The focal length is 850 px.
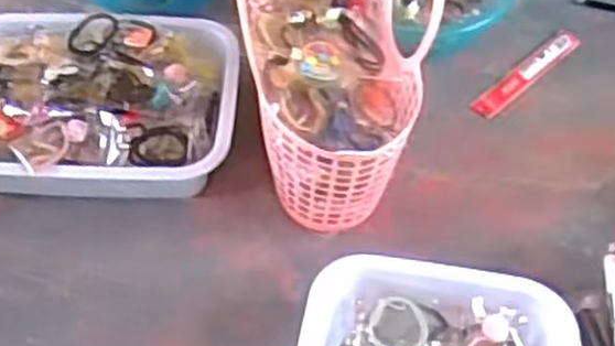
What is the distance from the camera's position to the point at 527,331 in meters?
0.693

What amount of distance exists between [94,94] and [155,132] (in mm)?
70

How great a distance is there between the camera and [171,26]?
86.5cm

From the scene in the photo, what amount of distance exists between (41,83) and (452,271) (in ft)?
1.382

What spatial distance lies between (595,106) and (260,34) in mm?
383

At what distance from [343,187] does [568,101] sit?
0.338 meters

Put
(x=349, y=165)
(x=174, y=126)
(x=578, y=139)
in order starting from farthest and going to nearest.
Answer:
(x=578, y=139) → (x=174, y=126) → (x=349, y=165)

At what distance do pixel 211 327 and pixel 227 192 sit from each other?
152 millimetres

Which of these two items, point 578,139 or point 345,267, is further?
point 578,139

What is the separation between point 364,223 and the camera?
2.701ft

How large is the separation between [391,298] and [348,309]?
0.037m

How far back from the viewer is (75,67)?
0.809 metres

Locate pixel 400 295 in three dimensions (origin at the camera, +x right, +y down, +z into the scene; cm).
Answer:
(7.7, 10.2, 70.7)

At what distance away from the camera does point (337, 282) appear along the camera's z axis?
2.323 feet

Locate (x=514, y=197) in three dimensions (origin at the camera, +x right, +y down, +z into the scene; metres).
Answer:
(0.205, 0.025, 0.849)

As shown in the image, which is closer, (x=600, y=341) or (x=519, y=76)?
(x=600, y=341)

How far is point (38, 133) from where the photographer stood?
774mm

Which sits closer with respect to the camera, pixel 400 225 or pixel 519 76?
pixel 400 225

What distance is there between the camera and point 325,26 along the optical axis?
2.567 feet

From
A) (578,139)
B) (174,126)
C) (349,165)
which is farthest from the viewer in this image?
(578,139)

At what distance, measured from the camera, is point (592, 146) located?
88.6cm

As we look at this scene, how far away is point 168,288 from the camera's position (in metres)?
0.763

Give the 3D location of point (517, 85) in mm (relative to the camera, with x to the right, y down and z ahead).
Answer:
(231, -97, 937)
